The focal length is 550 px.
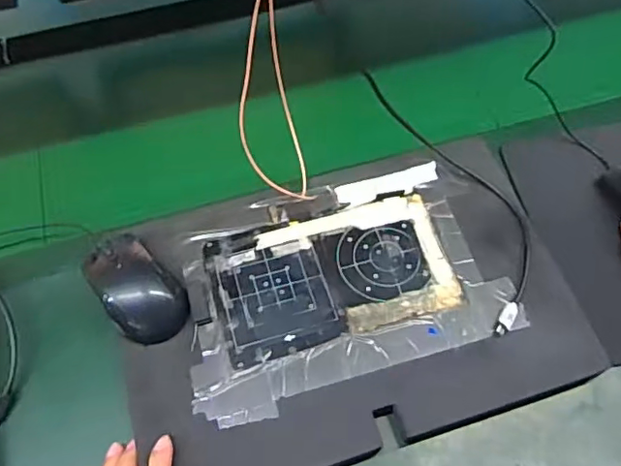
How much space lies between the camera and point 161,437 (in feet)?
1.364

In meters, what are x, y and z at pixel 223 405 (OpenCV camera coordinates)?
(-0.070, 0.139, 0.433)

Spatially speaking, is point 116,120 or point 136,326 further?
point 116,120

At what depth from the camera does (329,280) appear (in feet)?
1.611

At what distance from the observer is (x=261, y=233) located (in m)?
0.518

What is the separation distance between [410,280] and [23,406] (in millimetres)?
349

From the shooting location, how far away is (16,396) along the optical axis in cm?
46.4

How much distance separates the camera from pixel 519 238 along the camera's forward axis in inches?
19.88

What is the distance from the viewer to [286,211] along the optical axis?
528mm

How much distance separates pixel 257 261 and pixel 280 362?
0.327 feet

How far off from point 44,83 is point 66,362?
51.4 cm

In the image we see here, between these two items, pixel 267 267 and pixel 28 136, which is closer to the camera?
pixel 267 267

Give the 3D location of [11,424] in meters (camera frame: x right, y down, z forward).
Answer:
(-0.248, 0.160, 0.453)

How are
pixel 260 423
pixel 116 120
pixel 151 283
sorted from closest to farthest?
1. pixel 260 423
2. pixel 151 283
3. pixel 116 120

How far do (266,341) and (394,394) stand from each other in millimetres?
116

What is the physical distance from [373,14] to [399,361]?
1.900ft

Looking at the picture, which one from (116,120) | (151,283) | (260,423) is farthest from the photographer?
(116,120)

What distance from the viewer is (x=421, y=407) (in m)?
0.436

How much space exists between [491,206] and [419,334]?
6.00 inches

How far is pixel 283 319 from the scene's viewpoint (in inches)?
18.63

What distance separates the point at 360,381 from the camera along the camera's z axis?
442mm

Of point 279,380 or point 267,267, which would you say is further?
point 267,267

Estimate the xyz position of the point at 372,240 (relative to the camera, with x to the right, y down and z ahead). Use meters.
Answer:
(0.058, 0.008, 0.510)
